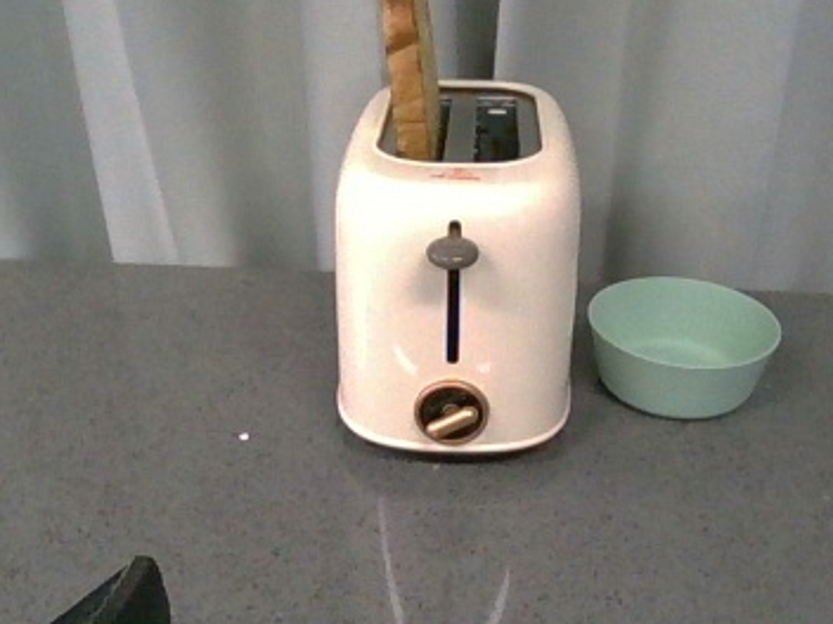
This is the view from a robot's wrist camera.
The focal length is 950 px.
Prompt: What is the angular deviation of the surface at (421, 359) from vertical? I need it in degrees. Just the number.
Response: 2

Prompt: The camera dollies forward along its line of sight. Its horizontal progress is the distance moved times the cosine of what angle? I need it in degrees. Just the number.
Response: 26

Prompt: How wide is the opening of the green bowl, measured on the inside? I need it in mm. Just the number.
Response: 117

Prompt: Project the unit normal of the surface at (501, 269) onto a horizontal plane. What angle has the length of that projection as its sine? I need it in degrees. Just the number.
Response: 89

